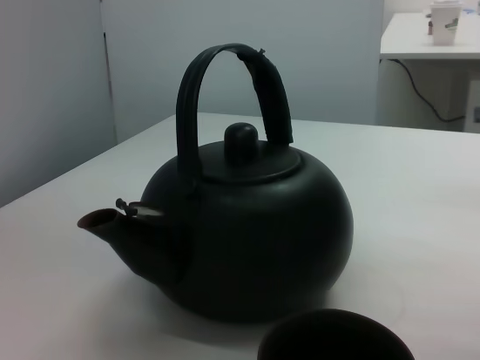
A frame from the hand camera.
1. If this photo were printed on thin paper and held up to a light, would the handle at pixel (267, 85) look to the left or right of the paper cup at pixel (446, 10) when seen from the front?
left
2. Reading the scene left to right like a line of text, which comes first, the teapot or the paper cup?
the teapot
3. A gripper starting at the camera moves straight at a fixed speed. Which of the paper cup or the handle takes more time to reach?
the paper cup
4. If paint floods the photo upward from the bottom, does the paper cup stay clear of it longer than the handle?
yes
